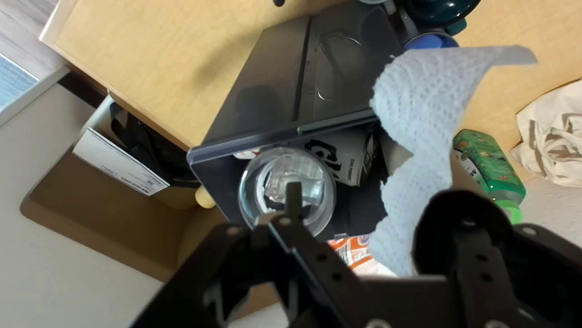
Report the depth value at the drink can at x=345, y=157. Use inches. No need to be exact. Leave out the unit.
12

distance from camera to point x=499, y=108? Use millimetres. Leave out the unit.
639

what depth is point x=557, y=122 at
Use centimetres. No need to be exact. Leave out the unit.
59

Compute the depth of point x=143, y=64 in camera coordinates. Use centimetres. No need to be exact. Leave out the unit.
63

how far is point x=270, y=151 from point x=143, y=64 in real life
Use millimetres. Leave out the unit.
480

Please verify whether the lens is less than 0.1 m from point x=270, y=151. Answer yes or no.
no

